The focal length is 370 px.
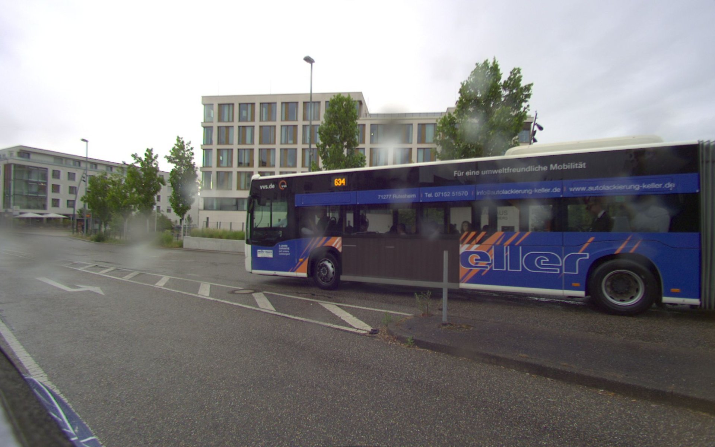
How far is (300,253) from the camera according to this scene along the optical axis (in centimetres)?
910

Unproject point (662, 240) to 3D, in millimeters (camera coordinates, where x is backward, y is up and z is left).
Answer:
(-5986, -282, -5006)

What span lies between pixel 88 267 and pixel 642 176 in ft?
57.2

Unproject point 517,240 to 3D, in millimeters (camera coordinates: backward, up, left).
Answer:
(-6952, -329, -3093)

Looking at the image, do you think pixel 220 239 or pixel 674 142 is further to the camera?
pixel 220 239

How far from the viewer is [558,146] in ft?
22.4

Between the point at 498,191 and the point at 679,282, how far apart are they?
3.10 meters

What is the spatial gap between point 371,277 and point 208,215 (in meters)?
51.6

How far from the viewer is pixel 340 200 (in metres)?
8.62

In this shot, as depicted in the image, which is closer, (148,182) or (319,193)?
(319,193)

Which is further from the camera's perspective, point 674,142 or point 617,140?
point 617,140

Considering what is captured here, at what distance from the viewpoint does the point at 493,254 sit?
714 centimetres

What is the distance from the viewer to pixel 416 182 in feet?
25.7

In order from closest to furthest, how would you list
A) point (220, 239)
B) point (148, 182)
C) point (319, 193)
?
1. point (319, 193)
2. point (220, 239)
3. point (148, 182)

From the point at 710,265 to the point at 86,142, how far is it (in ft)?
154

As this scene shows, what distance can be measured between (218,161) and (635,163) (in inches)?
2177

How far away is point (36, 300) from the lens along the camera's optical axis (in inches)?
316

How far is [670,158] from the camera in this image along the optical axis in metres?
5.97

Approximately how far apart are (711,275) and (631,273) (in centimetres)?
101

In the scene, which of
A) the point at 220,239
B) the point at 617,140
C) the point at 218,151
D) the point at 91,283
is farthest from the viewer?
the point at 218,151

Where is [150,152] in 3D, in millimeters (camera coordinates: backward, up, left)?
(-29562, 5392, 16011)

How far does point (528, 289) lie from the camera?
6832 millimetres

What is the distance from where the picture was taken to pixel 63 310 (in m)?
6.94
